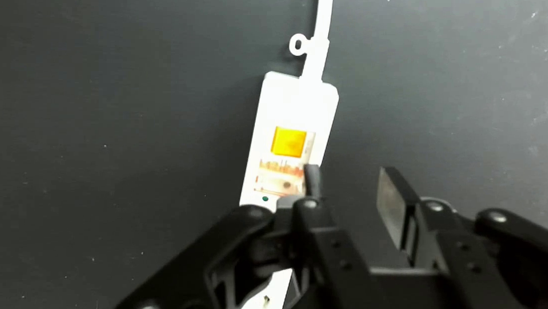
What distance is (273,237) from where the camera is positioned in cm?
11.8

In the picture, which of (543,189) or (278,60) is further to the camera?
(543,189)

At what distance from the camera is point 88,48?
26.9 cm

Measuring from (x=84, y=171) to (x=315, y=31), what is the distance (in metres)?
0.214

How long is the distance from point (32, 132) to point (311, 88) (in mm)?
221

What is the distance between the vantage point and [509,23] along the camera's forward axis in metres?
0.246

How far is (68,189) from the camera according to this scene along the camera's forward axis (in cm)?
31.1

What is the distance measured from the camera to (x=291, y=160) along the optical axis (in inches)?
10.26

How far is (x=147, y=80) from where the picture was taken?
275 mm

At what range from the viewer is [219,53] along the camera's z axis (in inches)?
10.44

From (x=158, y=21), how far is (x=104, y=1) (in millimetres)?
38

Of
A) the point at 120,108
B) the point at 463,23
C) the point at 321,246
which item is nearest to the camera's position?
the point at 321,246

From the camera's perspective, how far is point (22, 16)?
265 millimetres

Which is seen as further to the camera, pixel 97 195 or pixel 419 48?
pixel 97 195

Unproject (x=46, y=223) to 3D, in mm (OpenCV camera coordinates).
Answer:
(-195, 59, 323)

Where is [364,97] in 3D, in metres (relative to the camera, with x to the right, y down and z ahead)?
(0.067, -0.042, 0.270)

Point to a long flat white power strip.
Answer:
(298, 102)

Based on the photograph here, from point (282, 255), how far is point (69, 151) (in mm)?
245
